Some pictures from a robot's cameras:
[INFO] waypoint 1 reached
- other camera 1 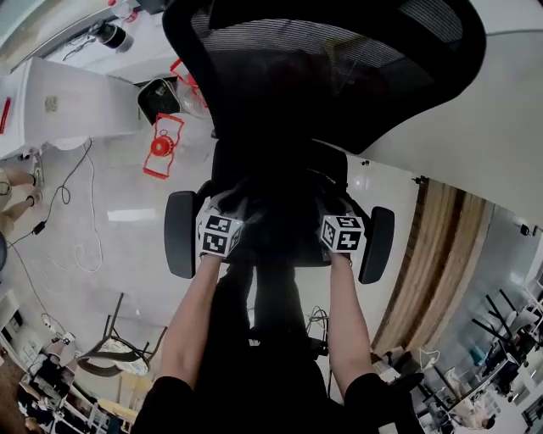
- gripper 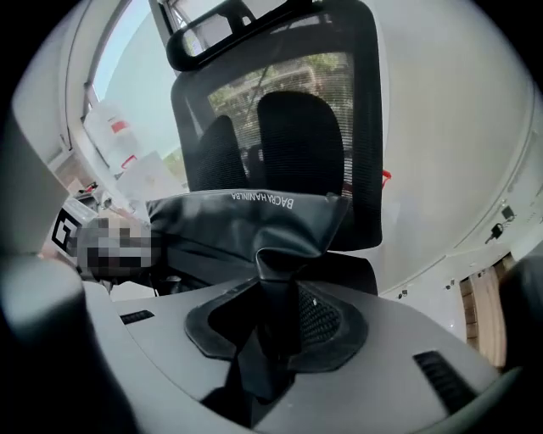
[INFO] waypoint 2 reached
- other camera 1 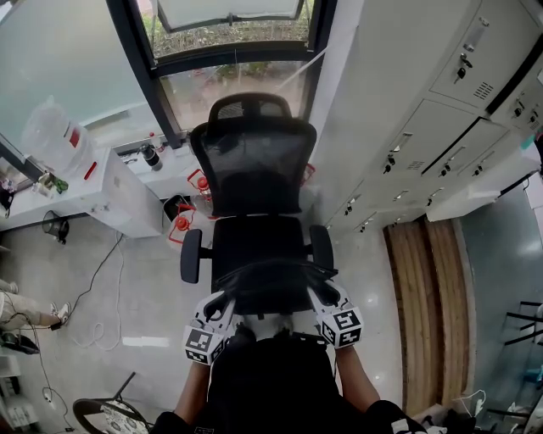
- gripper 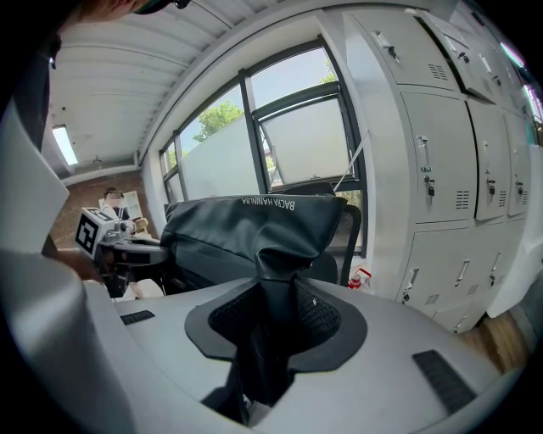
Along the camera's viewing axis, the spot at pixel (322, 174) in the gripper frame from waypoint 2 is 1.230 m out.
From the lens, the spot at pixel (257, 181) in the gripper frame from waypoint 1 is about 0.232 m away.
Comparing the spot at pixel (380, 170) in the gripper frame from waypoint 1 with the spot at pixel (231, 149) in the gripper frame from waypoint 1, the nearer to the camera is the spot at pixel (380, 170) in the gripper frame from waypoint 1.
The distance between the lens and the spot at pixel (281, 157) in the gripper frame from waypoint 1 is 0.202 m.
